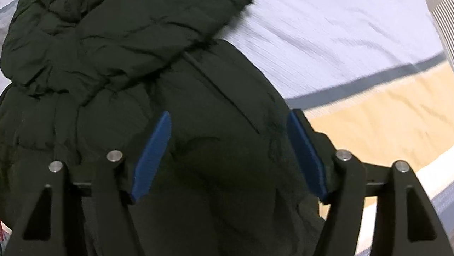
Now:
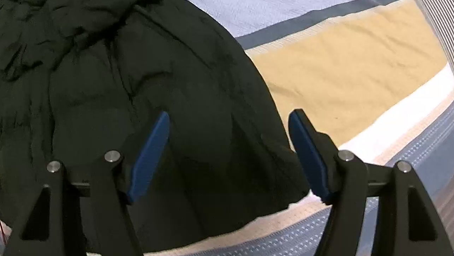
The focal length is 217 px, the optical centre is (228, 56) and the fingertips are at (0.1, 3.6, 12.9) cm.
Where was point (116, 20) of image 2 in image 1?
[161, 65]
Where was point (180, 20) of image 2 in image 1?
[232, 76]
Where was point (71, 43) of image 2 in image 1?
[107, 81]
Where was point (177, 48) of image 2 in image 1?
[227, 108]
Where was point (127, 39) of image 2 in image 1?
[172, 89]
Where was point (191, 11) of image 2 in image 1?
[244, 66]
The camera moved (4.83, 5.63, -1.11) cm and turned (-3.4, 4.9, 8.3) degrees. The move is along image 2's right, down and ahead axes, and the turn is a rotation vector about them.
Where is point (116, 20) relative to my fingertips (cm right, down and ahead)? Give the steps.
In image 1: (161, 65)
Lens distortion: too large to triangulate
Depth by eye ~ 25.8 cm
Right of the camera ~ -14.9 cm
Down from the camera ~ -4.8 cm
From the fingertips = (right, down, depth) - fingertips = (-14.9, -4.8, 25.8) - (0.1, 3.6, 12.9) = (-15.0, -8.4, 12.9) cm
If I closed now, would that point be between the fingertips? no
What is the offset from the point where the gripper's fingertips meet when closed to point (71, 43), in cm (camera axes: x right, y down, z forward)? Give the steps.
In image 1: (107, 81)
Lens distortion: too large to triangulate
Depth by eye ~ 23.7 cm
Right of the camera ~ -21.3 cm
Down from the camera ~ -1.7 cm
From the fingertips = (right, down, depth) - fingertips = (-21.3, -1.7, 23.7) - (0.1, 3.6, 12.9) = (-21.4, -5.3, 10.8) cm
If I closed now, would that point be between the fingertips? no
